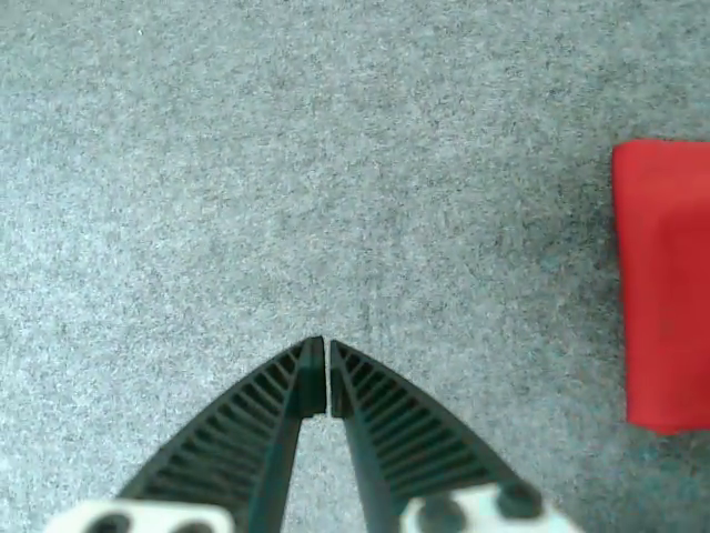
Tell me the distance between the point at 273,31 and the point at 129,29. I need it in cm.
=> 12.2 centimeters.
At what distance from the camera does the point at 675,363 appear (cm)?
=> 25.3 centimeters.
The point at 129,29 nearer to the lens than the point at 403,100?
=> Nope.
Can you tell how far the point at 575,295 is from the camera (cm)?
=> 28.1 centimeters.
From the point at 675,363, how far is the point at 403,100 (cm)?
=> 21.5 centimeters.
